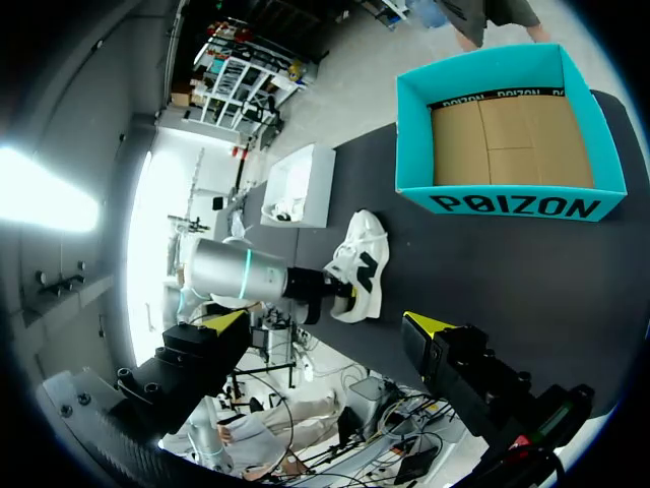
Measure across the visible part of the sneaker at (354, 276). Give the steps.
Real size ~ 28.1 cm
Edge pixels: (347, 322), (364, 211)
Size in pixels = sqrt((364 - 347)**2 + (322 - 211)**2) = 112 px
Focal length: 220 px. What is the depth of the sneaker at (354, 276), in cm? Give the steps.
Distance = focal length * real size / size in pixels = 220 * 28.1 / 112 = 55.2 cm
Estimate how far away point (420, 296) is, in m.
0.440
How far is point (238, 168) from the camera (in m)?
4.872
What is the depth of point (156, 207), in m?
3.614
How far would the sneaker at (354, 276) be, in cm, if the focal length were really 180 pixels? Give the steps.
Distance = focal length * real size / size in pixels = 180 * 28.1 / 112 = 45.2 cm
